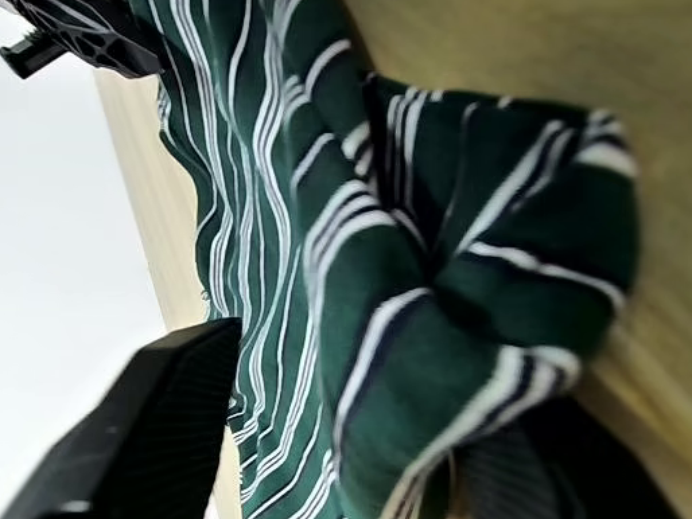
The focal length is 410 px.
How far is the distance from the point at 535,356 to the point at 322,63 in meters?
0.073

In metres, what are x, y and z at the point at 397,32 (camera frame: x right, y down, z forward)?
(0.011, -0.049, 0.093)

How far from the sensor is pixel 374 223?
0.075m

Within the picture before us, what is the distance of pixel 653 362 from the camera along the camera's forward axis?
6.3 centimetres

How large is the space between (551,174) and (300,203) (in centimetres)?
4.8

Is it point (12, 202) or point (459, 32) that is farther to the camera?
point (12, 202)

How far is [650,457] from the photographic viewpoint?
0.064 metres

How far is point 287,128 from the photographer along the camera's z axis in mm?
97

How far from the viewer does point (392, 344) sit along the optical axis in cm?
6.9

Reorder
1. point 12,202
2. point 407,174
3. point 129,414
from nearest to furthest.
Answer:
point 129,414, point 407,174, point 12,202

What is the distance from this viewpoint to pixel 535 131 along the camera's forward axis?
0.218 feet

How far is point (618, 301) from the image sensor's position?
6.0cm

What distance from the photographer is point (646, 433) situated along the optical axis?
0.211 feet

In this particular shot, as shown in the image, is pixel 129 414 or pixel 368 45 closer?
pixel 129 414

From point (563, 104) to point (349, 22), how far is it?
0.054 metres

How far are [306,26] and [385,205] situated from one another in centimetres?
4.7

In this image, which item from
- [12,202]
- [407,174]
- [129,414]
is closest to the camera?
[129,414]

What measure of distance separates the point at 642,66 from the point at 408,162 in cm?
3.6

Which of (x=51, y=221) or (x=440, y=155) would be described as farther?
(x=51, y=221)

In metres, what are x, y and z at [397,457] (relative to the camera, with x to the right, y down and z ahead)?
(0.009, 0.035, 0.071)

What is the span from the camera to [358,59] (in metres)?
0.093

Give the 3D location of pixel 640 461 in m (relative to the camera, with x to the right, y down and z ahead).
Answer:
(0.041, 0.028, 0.056)
